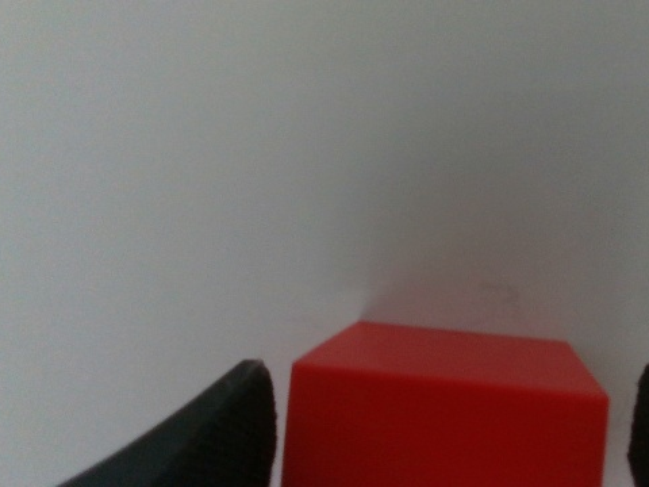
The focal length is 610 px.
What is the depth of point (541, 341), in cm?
14.6
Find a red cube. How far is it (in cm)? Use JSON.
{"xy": [427, 406], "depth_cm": 10.0}
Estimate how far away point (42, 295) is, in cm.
16.1
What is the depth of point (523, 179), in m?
0.15
